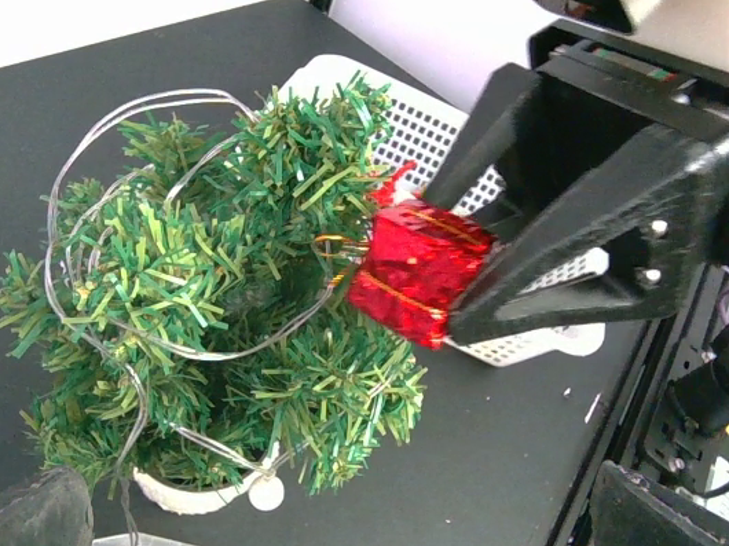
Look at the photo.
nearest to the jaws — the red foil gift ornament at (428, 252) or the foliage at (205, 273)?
The red foil gift ornament
